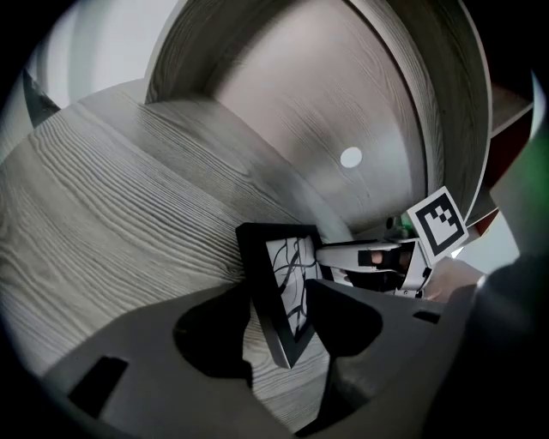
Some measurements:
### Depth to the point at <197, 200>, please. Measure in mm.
103

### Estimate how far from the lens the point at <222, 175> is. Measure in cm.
13.3

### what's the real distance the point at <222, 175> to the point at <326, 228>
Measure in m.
0.233

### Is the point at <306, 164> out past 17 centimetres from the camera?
yes

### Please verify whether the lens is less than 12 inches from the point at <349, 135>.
yes

